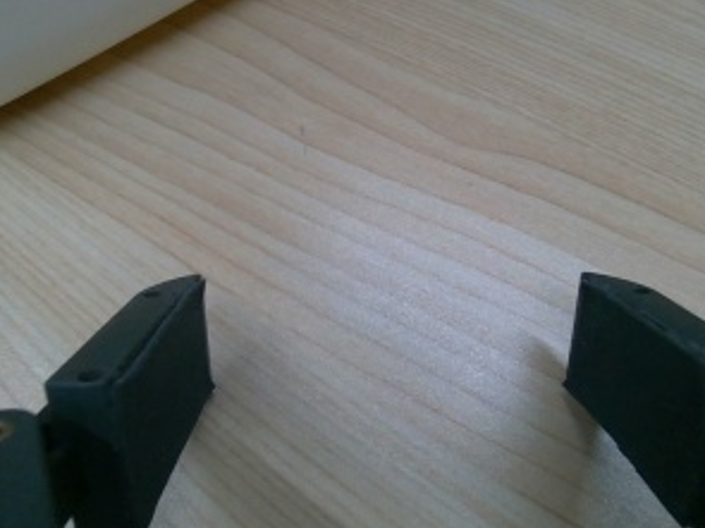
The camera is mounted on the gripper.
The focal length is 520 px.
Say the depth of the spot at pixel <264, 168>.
About 133 mm

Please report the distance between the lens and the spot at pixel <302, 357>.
About 108 mm

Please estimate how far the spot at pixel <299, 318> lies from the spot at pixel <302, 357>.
About 9 mm

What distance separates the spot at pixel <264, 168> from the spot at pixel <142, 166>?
About 31 mm

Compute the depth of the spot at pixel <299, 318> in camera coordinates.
About 112 mm

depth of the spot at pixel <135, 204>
About 127 mm

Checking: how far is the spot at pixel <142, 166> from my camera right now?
About 133 mm

